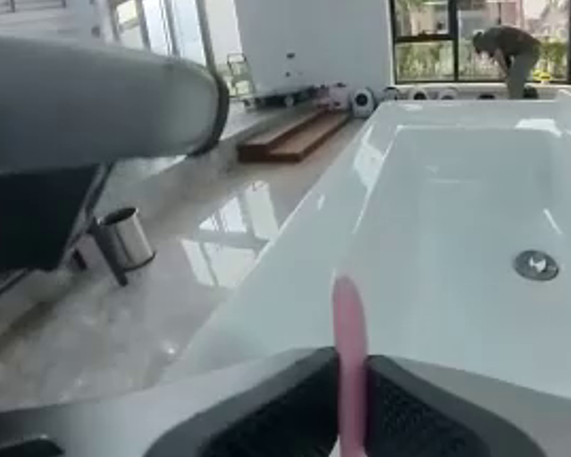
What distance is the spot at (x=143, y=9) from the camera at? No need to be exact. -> 509 cm.
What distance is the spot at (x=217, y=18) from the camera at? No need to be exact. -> 455 cm.
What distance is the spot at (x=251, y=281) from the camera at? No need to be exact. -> 23 cm.
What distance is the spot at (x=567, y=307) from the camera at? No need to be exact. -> 29 cm.
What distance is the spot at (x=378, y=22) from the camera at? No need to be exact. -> 335 cm.
